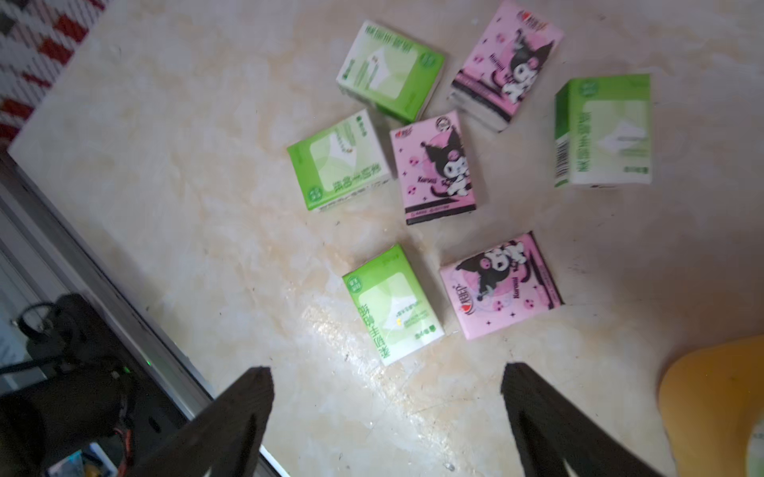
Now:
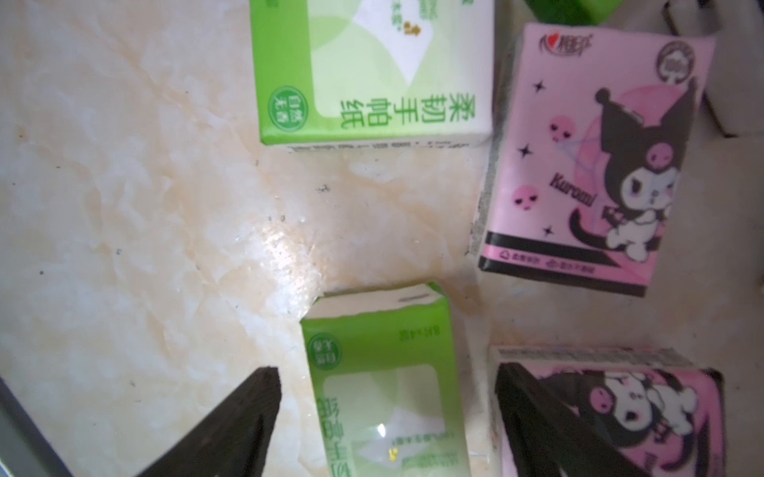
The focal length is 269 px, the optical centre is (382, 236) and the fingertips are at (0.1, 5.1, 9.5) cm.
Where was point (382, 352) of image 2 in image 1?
[378, 274]
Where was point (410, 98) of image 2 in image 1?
[356, 172]
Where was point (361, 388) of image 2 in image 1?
[374, 294]
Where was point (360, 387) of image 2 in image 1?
[374, 294]
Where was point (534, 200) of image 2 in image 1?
[415, 189]
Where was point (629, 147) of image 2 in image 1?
[440, 156]
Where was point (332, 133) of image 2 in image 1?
[333, 195]
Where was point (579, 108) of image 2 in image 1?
[417, 151]
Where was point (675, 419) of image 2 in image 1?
[518, 257]
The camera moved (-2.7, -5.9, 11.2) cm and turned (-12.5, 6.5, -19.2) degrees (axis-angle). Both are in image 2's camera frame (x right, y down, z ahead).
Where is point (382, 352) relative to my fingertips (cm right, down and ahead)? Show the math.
Same point in image 1: (378, 274)
Lens distortion: small
With the camera's turn undone = (378, 274) rotated by (12.5, -6.5, 19.2) degrees = (345, 208)
Parallax in y = 208 - 352 = -144 px
Pixels from centre = 208 - 236 = -28 px
Depth = (focal length * move down - pixels from centre * move ahead) / parallax = (269 * (-5.9) - (-28) * 11.2) / (-144) = (-1587.1 - (-313.6)) / (-144) = -1273.5 / (-144) = 8.8 cm
Right of the camera ~ 0.0 cm
Down from the camera ~ 3.6 cm
From the fingertips = (right, down, depth) - fingertips = (0.0, 3.6, 8.8) - (0.1, 5.1, 9.5) = (-0.1, -1.5, -0.7) cm
Is that point where the fingertips would close? maybe
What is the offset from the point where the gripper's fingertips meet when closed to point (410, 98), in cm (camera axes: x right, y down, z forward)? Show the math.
Same point in image 1: (356, 172)
Lens distortion: small
With the camera's turn undone = (356, 172) rotated by (12.5, -6.5, 19.2) degrees = (357, 94)
Parallax in x = 357 - 410 = -53 px
Pixels from centre = 357 - 382 = -25 px
Depth = (focal length * move right - pixels from centre * move ahead) / parallax = (269 * (-2.7) - (-25) * 11.2) / (-53) = (-726.3 - (-280)) / (-53) = -446.3 / (-53) = 8.4 cm
Right of the camera ~ 0.9 cm
Down from the camera ~ -4.0 cm
From the fingertips = (right, down, depth) - fingertips = (0.9, -4.0, 8.4) - (0.1, 5.1, 9.5) = (0.8, -9.1, -1.1) cm
Is that point where the fingertips would close? no
